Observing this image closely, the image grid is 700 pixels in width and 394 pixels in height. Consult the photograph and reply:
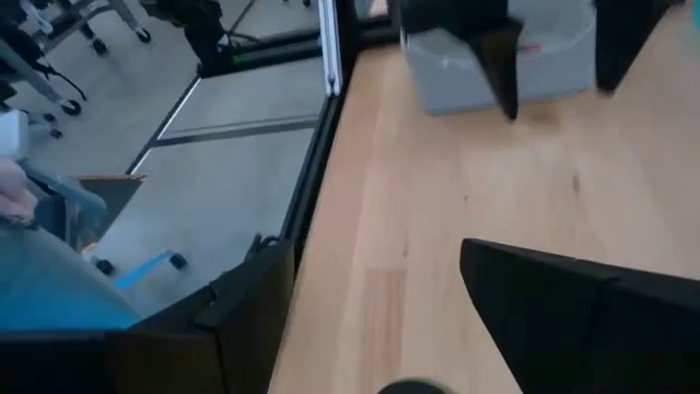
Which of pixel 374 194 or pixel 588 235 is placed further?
pixel 374 194

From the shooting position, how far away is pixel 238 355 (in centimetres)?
6.6

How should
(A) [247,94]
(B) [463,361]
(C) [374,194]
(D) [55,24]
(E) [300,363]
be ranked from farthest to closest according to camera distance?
(D) [55,24]
(A) [247,94]
(C) [374,194]
(E) [300,363]
(B) [463,361]

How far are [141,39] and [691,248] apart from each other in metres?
4.316

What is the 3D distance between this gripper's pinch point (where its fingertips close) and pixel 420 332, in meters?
0.170

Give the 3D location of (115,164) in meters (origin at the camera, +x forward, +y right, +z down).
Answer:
(2.116, -1.400, -0.177)

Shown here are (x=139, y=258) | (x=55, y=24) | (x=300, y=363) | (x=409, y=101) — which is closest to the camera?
(x=300, y=363)

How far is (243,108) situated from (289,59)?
169.8cm

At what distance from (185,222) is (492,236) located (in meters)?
1.599

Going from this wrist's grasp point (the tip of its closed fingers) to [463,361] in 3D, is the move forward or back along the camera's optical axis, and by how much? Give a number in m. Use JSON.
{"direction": "forward", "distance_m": 0.124}

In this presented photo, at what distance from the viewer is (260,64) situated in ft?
1.952

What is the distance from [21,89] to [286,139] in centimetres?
226.8

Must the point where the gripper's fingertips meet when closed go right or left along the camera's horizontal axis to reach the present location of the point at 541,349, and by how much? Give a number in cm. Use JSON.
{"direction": "right", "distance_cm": 2.8}

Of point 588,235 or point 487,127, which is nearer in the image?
point 588,235

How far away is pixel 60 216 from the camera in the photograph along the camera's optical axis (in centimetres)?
101.5

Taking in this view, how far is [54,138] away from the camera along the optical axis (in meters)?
2.601

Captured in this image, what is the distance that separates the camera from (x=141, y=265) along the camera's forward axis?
139.2cm

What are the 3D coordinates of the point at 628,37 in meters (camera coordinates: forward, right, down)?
(0.198, 0.158, -0.088)

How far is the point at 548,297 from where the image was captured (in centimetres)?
6.8

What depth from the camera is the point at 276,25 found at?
2905 mm

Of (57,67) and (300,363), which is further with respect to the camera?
(57,67)

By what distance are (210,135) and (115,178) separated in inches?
22.42

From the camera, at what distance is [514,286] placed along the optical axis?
0.078 m

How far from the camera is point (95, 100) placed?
2.877m

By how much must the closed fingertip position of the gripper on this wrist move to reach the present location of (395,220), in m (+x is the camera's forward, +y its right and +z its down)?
(0.213, 0.032, 0.005)

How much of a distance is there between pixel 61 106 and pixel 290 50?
2983 millimetres

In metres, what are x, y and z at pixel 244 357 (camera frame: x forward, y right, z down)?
(0.069, -0.020, 0.032)
